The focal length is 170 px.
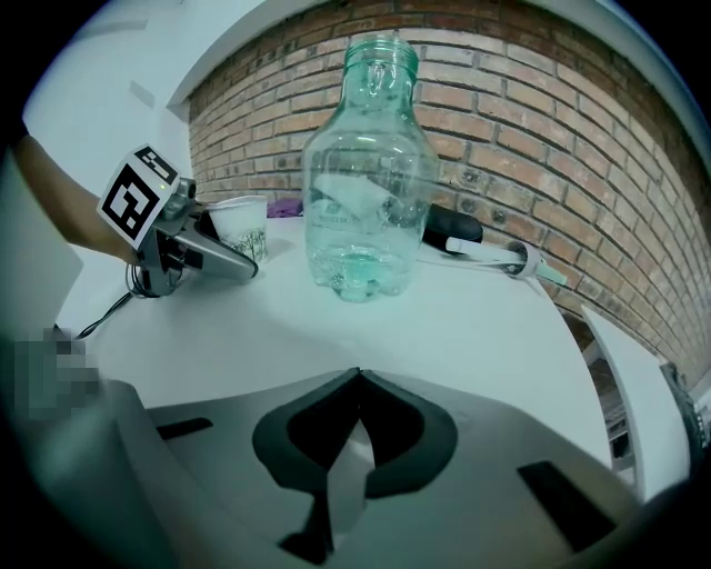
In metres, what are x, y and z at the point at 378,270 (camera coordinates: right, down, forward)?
(0.016, -0.017, 0.156)

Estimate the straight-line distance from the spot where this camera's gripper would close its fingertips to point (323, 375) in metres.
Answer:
0.022

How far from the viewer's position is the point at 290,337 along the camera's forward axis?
0.131 meters

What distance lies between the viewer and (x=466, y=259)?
280 millimetres

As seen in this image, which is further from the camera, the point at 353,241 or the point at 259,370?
the point at 353,241

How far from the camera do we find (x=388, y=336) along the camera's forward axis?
5.53 inches

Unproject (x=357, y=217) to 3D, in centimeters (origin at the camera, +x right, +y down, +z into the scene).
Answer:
(-0.3, -5.6, 12.5)

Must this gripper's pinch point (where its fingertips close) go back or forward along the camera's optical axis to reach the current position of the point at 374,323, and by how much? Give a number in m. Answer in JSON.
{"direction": "forward", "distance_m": 0.044}

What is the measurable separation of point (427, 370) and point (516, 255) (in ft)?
0.935

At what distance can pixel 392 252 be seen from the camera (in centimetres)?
14.8

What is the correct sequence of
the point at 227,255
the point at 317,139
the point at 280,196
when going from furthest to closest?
the point at 280,196 → the point at 227,255 → the point at 317,139

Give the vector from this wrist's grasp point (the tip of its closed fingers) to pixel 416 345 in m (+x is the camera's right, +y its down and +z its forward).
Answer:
(0.054, -0.006, 0.028)

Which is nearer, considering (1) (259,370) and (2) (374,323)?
(1) (259,370)

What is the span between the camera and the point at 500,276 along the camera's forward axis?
24.8 cm

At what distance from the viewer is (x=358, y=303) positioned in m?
0.169

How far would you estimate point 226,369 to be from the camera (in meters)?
0.101

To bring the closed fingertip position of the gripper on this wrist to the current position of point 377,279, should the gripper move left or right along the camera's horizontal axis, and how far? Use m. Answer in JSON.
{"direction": "right", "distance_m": 0.023}

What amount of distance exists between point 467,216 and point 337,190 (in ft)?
0.828

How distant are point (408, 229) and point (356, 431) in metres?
0.165

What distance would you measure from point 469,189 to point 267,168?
608 millimetres

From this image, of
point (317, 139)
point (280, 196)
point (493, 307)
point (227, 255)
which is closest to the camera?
point (317, 139)

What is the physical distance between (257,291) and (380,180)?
0.548 ft

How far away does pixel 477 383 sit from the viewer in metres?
0.106

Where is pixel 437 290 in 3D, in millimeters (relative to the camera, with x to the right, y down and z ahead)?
(94, 2, 197)

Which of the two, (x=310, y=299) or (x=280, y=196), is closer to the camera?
(x=310, y=299)

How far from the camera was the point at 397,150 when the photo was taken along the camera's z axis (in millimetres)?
98

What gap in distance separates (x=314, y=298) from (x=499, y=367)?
0.622 ft
